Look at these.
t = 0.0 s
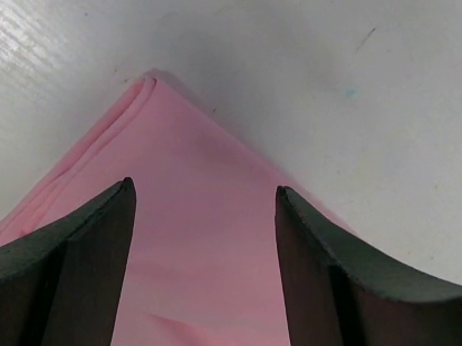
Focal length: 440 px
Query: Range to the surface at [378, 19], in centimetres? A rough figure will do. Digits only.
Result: 24
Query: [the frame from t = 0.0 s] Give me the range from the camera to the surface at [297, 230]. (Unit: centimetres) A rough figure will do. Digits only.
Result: 11
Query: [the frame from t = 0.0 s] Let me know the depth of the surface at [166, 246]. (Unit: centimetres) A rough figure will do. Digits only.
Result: 28
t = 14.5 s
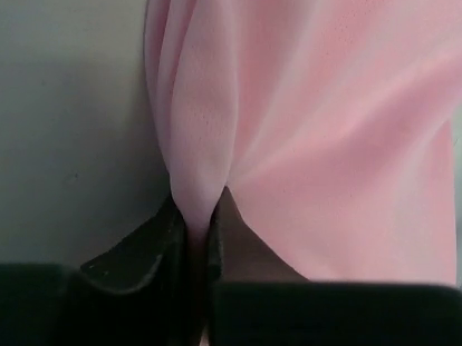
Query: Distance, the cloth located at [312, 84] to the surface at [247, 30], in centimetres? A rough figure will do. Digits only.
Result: 4
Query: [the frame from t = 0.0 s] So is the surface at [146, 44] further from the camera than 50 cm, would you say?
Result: Nope
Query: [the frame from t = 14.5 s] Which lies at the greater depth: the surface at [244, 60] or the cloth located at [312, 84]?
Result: cloth located at [312, 84]
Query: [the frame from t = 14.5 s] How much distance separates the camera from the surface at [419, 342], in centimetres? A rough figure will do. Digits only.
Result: 3
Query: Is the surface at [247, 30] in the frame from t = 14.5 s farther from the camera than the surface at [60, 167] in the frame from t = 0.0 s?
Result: Nope
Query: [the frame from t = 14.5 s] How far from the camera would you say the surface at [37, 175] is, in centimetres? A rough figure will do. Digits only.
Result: 11
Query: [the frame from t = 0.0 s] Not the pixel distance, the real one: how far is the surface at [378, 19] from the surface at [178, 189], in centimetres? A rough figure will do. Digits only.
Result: 15
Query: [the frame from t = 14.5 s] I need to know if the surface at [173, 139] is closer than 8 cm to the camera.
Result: Nope
